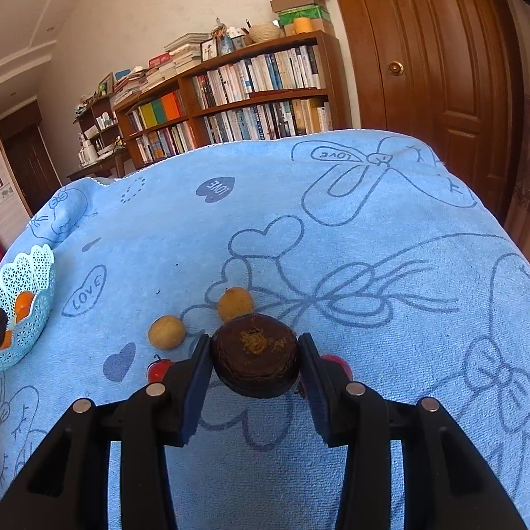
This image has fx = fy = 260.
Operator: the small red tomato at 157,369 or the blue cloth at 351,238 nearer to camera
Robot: the small red tomato
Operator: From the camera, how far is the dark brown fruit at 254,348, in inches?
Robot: 4.2 in
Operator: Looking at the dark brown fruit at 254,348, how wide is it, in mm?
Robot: 38 mm
